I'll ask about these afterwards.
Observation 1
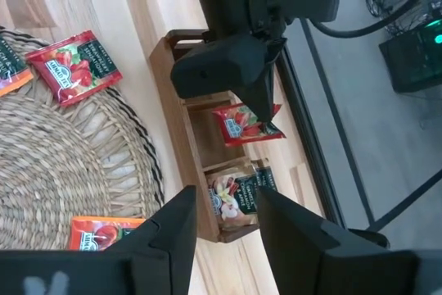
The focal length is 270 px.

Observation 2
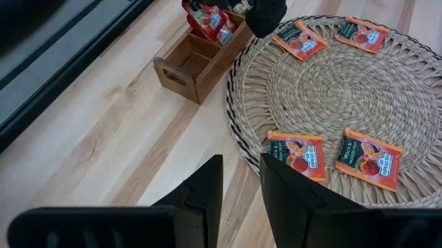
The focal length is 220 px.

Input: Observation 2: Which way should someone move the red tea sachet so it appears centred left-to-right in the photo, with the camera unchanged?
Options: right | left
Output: left
